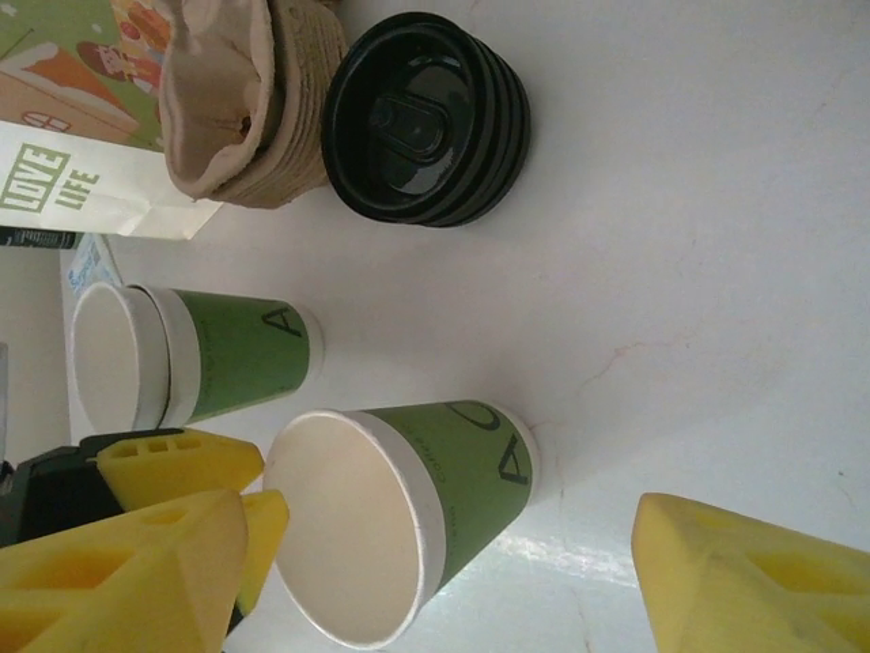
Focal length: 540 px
**hey, in this photo is the white paper bag near (64, 182) on the left or right side of the green-banded paper cup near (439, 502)?**
left

**With respect to the green-banded paper cup, where is the white paper bag near (64, 182) in depth from the camera: closer or farther?**
farther

**Which vertical direction in the image is the green-banded paper cup from the white paper bag near (64, 182)? Answer up or down.**
down

